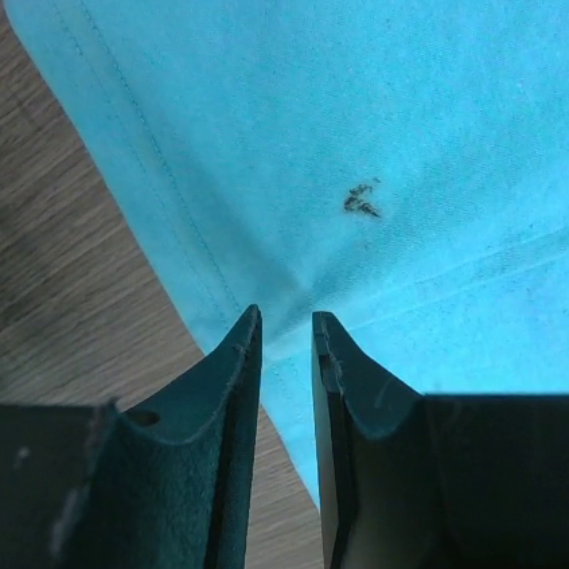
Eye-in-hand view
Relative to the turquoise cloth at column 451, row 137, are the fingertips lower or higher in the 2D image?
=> lower
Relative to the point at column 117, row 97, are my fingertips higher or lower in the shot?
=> lower
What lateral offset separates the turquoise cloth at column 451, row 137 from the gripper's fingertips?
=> right: 4.5 cm
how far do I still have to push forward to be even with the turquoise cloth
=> approx. 3.7 cm
